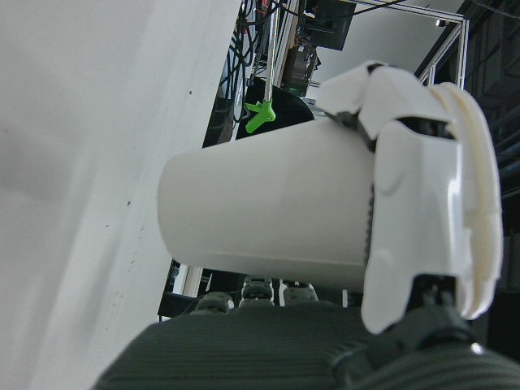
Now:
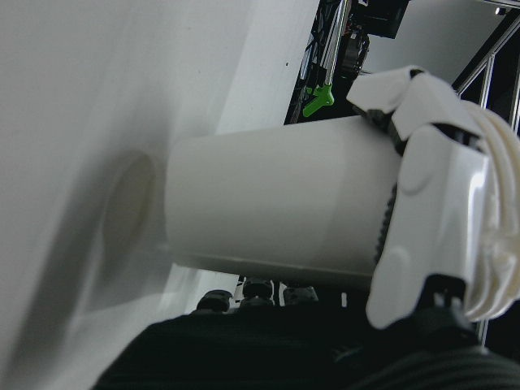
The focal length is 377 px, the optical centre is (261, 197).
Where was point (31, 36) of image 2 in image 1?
out of view
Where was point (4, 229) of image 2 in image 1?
out of view
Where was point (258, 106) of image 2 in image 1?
[147, 142]
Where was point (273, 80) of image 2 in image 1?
[169, 112]
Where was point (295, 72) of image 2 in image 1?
[207, 98]
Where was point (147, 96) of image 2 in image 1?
out of view
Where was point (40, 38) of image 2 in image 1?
out of view
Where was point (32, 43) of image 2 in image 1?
out of view
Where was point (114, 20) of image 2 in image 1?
out of view
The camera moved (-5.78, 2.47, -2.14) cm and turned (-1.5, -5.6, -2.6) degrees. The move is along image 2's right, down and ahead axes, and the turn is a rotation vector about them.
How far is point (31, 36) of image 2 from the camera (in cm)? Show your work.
Same point in image 1: out of view, so can't triangulate
Estimated depth ≈ 8.5 cm
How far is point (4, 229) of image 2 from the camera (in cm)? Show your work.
Same point in image 1: out of view, so can't triangulate
Estimated depth ≈ 9.2 cm
